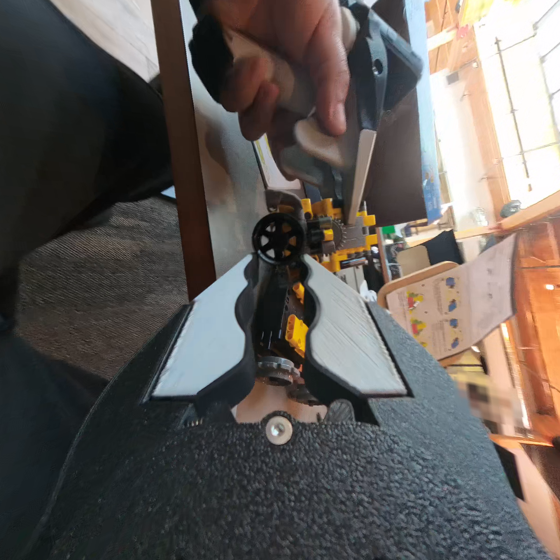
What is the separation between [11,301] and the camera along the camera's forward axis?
0.782ft

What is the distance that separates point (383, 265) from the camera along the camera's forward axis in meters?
1.79

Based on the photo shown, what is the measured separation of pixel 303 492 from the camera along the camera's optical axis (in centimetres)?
4.3

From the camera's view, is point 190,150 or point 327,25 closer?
point 327,25

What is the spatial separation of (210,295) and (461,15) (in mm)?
7746

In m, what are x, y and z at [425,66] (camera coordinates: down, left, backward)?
(-0.285, -0.194, -0.312)

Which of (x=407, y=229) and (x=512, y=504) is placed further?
(x=407, y=229)

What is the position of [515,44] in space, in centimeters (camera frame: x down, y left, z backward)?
(-492.0, -492.0, -491.4)

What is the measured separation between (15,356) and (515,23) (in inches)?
342.82

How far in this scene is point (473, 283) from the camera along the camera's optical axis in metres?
0.64

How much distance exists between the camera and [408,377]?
0.220ft

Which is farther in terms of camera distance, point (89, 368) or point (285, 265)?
point (89, 368)

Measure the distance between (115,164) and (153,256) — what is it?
0.69m

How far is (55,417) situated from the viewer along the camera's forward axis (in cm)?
17.0

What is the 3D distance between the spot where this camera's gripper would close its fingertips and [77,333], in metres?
0.75

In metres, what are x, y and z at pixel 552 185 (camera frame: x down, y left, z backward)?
(-1.911, -5.505, -4.745)

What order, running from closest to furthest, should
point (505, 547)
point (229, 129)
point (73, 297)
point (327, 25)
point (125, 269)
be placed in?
1. point (505, 547)
2. point (327, 25)
3. point (229, 129)
4. point (73, 297)
5. point (125, 269)

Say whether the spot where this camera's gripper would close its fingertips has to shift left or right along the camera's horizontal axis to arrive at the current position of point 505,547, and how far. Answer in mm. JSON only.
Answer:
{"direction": "right", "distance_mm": 37}

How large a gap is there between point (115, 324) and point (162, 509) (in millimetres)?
841

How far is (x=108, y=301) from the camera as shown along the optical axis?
2.346 ft

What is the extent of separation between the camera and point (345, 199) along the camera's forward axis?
0.591ft

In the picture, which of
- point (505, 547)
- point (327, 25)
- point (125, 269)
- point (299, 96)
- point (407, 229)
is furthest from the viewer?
point (407, 229)

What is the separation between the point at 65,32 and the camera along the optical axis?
0.19 metres

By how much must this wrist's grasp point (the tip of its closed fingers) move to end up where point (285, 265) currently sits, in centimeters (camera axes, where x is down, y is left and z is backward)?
(0.4, -0.4, -1.5)

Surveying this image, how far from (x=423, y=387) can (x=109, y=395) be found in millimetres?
85

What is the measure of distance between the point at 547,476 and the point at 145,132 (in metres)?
7.42

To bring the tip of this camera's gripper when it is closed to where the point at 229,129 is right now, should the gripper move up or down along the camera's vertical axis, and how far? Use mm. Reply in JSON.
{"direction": "up", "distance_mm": 129}
